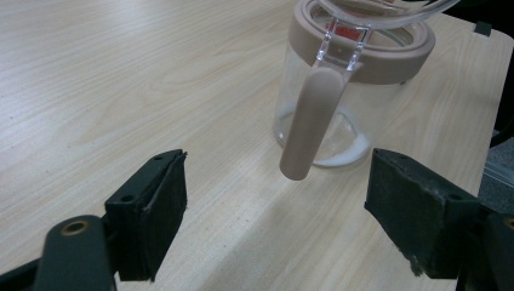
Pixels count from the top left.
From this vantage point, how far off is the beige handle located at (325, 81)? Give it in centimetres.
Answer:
Looks like 11.6 centimetres.
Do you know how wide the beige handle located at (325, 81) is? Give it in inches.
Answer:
Approximately 0.6 inches.
